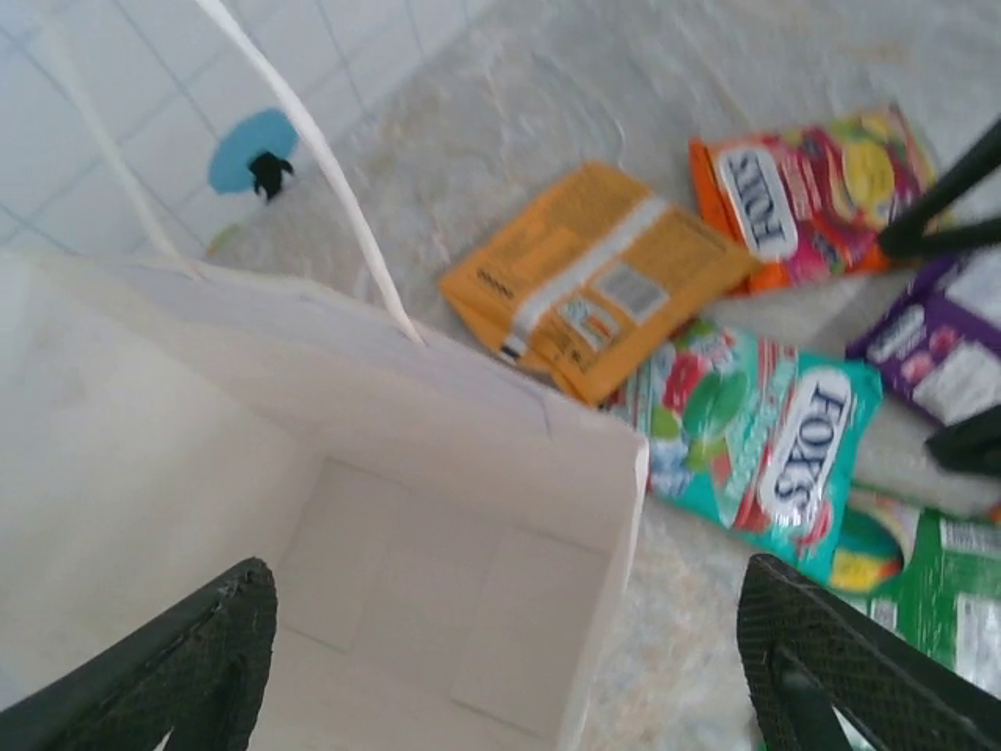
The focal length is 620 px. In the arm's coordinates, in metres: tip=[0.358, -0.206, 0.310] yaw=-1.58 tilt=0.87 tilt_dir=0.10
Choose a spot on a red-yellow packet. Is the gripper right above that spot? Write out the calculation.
Red-yellow packet: pixel (807, 194)
Going straight down, the gripper lands at: (571, 616)
Offset right in the picture: about 0.181 m
Offset up in the picture: about 0.272 m
Picture right, in the arm's axes = (cos(yaw), sin(yaw)) = (cos(-1.58), sin(-1.58)) = (-0.009, -1.000)
Picture up, in the arm's axes = (-sin(yaw), cos(yaw)) = (1.000, -0.009)
Move = offset right * picture right + offset up * picture up = 0.181 * (-0.009, -1.000) + 0.272 * (1.000, -0.009) = (0.270, -0.183) m
Target = tip + move = (0.358, -0.206) + (0.270, -0.183) = (0.628, -0.389) m
Length of the move = sqrt(0.270^2 + (-0.183)^2) = 0.326 m
Lined up (within 0.02 m)? 0.326 >= 0.02, so no
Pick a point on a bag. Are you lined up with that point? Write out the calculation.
Bag: pixel (443, 590)
Going straight down, the gripper lands at: (571, 616)
Offset right in the picture: about -0.081 m
Offset up in the picture: about 0.017 m
Picture right, in the arm's axes = (cos(yaw), sin(yaw)) = (cos(-1.58), sin(-1.58)) = (-0.009, -1.000)
Picture up, in the arm's axes = (-sin(yaw), cos(yaw)) = (1.000, -0.009)
Move = offset right * picture right + offset up * picture up = -0.081 * (-0.009, -1.000) + 0.017 * (1.000, -0.009) = (0.018, 0.081) m
Target = tip + move = (0.358, -0.206) + (0.018, 0.081) = (0.376, -0.125) m
Length of the move = sqrt(0.018^2 + 0.081^2) = 0.083 m
Lined up (within 0.02 m)? 0.083 >= 0.02, so no
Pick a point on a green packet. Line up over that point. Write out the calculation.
Green packet: pixel (756, 421)
Going straight down, the gripper lands at: (571, 616)
Offset right in the picture: about 0.117 m
Offset up in the picture: about 0.107 m
Picture right, in the arm's axes = (cos(yaw), sin(yaw)) = (cos(-1.58), sin(-1.58)) = (-0.009, -1.000)
Picture up, in the arm's axes = (-sin(yaw), cos(yaw)) = (1.000, -0.009)
Move = offset right * picture right + offset up * picture up = 0.117 * (-0.009, -1.000) + 0.107 * (1.000, -0.009) = (0.106, -0.118) m
Target = tip + move = (0.358, -0.206) + (0.106, -0.118) = (0.464, -0.324) m
Length of the move = sqrt(0.106^2 + (-0.118)^2) = 0.159 m
Lined up to begin with (within 0.02 m)? 0.159 >= 0.02, so no
